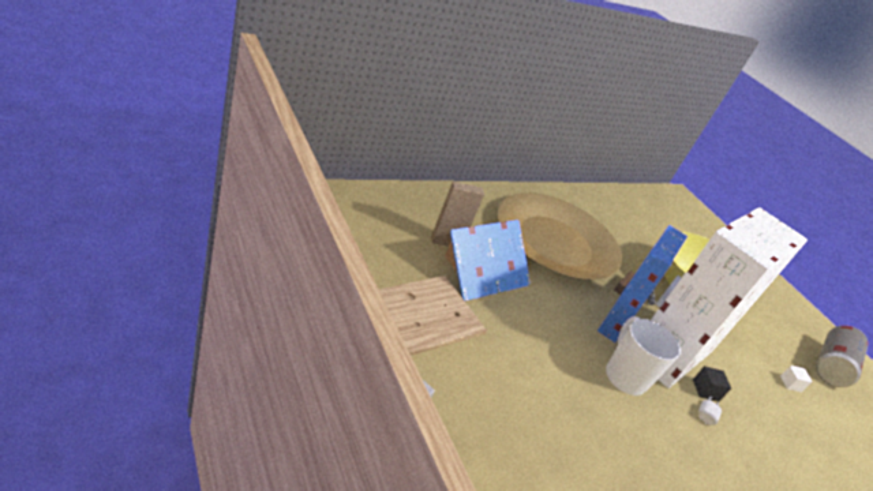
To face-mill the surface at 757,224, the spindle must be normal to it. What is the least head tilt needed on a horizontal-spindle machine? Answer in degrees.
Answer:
90
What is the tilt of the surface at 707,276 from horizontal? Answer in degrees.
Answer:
90
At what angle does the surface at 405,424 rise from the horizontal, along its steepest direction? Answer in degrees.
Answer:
90
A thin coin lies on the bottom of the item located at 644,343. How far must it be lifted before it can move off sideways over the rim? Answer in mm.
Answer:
79
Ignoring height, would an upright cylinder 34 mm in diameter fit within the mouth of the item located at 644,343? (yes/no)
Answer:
Yes
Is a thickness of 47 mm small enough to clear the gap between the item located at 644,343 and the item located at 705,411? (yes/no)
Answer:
Yes
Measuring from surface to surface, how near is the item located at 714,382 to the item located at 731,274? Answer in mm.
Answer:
12
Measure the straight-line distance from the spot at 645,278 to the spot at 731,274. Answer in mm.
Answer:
123
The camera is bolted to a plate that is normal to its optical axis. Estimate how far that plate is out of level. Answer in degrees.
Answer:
54
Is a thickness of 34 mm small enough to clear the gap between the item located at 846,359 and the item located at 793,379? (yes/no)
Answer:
Yes
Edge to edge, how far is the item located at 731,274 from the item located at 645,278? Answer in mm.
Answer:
23
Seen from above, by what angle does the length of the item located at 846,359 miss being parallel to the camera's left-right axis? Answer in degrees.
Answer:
51
